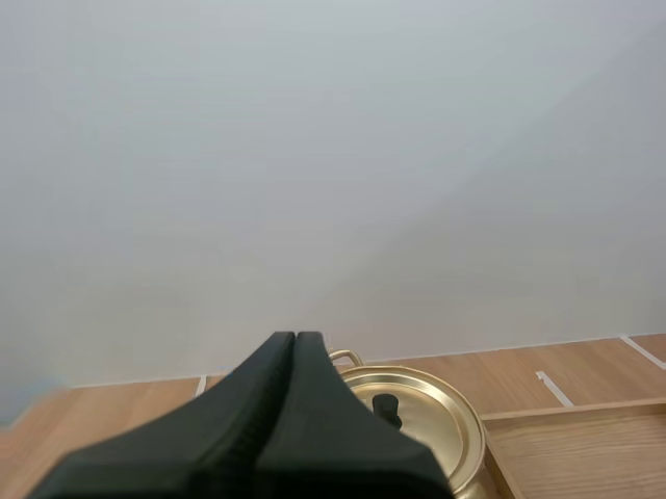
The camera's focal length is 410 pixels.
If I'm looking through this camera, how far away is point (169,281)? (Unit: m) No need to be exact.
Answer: 0.51 metres
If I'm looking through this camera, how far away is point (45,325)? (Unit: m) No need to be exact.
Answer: 0.51 metres
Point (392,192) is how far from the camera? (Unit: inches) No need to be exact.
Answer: 19 inches
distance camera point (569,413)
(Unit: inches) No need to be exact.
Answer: 17 inches
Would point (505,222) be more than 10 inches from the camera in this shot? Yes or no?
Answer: yes
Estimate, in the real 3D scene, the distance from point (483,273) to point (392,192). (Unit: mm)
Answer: 171 millimetres
